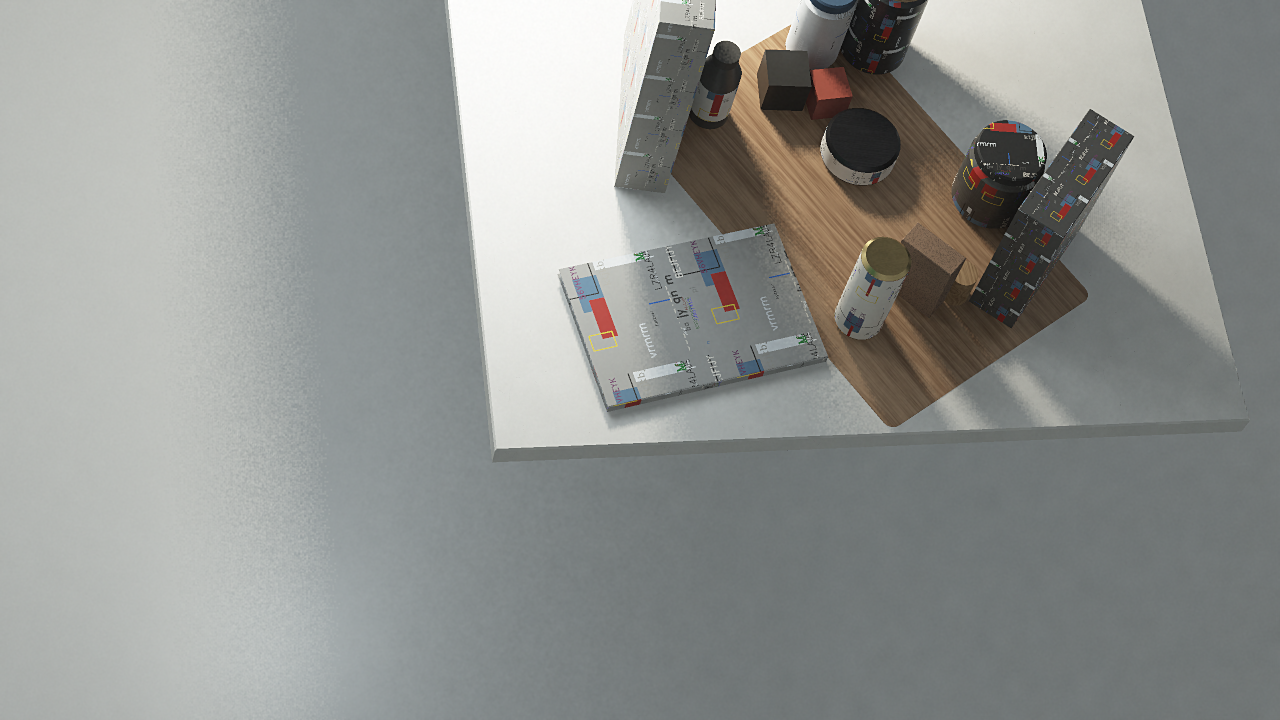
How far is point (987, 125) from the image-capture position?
2771 mm

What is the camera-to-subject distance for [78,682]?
3.210 meters

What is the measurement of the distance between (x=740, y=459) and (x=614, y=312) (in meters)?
0.853

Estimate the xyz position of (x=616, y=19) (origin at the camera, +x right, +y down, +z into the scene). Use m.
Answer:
(-0.027, -0.385, 2.886)

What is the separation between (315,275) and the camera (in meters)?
3.540

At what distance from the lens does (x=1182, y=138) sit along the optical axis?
3.885 meters

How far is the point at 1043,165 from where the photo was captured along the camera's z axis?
9.041 feet

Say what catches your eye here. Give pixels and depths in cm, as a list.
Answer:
- cylinder [962,284]: 273.4 cm

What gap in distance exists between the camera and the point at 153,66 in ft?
12.013

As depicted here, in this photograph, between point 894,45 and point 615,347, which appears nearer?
point 615,347

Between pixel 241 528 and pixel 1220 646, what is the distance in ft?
4.368

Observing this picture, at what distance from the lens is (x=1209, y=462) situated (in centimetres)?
362.0

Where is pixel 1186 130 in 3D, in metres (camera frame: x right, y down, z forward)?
(0.833, -0.350, 3.894)

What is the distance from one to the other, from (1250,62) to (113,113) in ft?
5.700

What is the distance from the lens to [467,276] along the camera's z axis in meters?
3.577

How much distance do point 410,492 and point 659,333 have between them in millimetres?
816

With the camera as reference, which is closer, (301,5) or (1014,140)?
(1014,140)

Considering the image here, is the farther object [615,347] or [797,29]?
[797,29]
